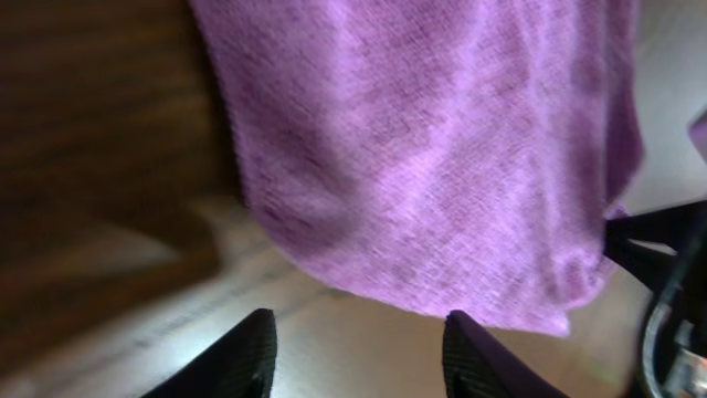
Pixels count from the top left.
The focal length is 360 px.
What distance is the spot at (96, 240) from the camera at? Its depth is about 8.9 centimetres.
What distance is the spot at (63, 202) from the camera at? Its depth is about 8.3 centimetres.
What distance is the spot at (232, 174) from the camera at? Its depth is about 10.6 centimetres.
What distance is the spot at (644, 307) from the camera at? Its depth is about 41.8 centimetres.
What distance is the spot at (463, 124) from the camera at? Its depth is about 15.2 centimetres.
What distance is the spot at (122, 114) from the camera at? Its depth is about 8.8 centimetres.
